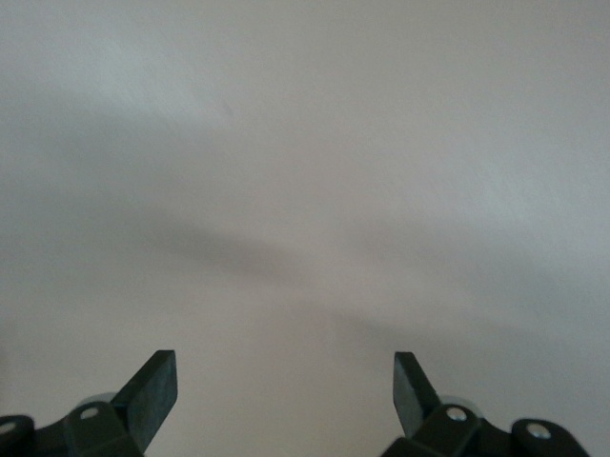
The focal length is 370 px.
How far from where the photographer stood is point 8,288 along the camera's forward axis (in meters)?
0.30

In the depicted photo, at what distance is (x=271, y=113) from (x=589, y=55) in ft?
0.73

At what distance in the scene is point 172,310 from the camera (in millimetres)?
296

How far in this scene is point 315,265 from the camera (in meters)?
0.28

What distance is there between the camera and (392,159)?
26.9 cm

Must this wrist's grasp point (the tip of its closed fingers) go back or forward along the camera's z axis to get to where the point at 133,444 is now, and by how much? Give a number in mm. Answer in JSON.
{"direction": "back", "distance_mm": 79}

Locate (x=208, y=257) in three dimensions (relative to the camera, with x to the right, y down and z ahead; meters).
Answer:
(-0.078, 0.019, 0.287)

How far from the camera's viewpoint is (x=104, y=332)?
0.989 ft

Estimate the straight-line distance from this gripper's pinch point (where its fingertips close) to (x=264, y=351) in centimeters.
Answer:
14.2

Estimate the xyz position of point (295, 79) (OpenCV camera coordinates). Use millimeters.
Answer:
(-9, -109, 262)

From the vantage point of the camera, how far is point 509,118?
0.26 m

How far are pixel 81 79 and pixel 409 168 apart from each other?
0.25 meters

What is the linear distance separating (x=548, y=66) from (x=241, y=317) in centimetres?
29.0

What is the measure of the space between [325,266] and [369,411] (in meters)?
0.13

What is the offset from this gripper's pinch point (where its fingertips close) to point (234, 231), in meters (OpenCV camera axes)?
(-0.046, -0.063, 0.119)

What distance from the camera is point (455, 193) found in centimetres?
27.2

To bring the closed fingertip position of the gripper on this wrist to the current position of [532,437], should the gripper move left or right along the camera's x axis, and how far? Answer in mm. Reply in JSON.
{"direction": "right", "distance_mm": 68}

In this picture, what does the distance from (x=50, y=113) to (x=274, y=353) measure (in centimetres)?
25.0

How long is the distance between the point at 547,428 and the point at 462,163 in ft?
0.68

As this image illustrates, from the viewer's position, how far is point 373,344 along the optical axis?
0.29 m

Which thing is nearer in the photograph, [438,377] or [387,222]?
[387,222]

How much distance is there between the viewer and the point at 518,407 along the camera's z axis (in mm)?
301

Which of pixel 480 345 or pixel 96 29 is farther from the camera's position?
pixel 480 345

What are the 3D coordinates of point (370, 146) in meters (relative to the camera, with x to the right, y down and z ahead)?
(0.045, -0.063, 0.268)
